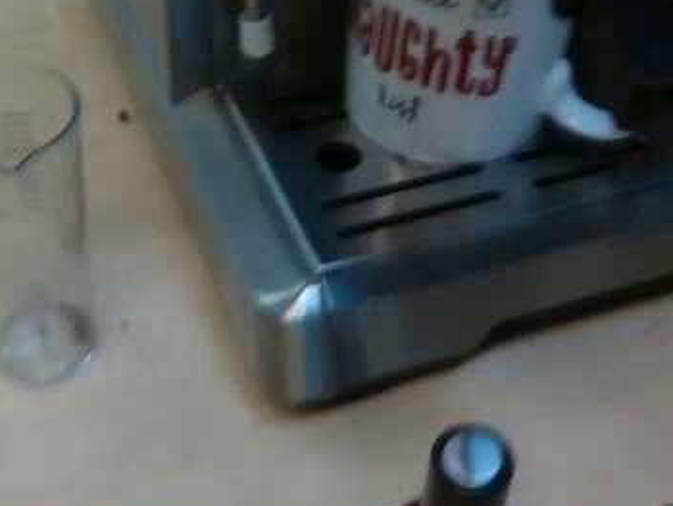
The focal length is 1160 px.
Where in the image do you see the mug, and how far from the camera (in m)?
[454,37], 0.404 m

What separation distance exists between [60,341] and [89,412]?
2.9 cm

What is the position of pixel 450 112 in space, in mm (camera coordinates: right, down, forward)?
(40, -50, 425)

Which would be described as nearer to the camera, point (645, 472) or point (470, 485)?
point (470, 485)

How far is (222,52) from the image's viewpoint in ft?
1.530

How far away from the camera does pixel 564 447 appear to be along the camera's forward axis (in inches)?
16.78

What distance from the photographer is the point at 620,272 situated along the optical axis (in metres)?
0.444

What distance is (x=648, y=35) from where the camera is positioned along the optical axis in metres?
0.269

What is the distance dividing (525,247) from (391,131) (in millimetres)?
66

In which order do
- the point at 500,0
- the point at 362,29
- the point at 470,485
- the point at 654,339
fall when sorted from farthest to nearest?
the point at 654,339
the point at 362,29
the point at 500,0
the point at 470,485

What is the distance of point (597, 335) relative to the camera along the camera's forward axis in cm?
46.5

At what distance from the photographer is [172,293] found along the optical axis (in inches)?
18.51

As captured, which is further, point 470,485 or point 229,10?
point 229,10

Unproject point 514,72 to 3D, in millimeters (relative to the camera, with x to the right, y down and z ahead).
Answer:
(61, -62, 417)

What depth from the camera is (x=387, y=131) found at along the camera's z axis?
0.441 meters

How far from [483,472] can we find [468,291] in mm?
96

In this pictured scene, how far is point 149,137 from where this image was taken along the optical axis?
1.733 ft

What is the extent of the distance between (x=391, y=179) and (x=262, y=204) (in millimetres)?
49
